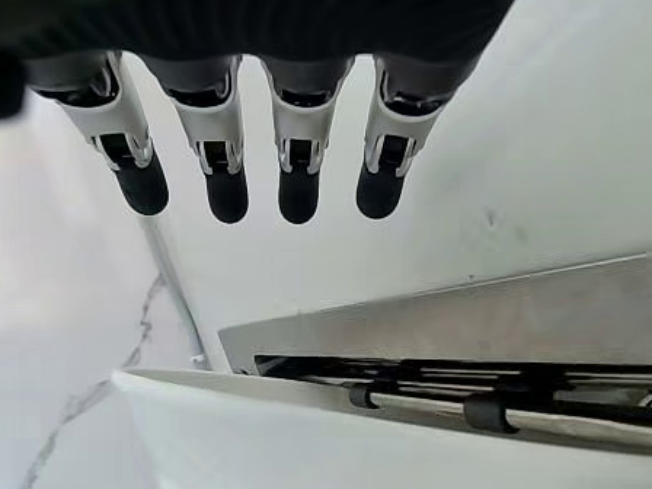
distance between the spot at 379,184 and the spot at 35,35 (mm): 100
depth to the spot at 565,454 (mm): 79
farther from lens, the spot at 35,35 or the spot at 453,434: spot at 453,434
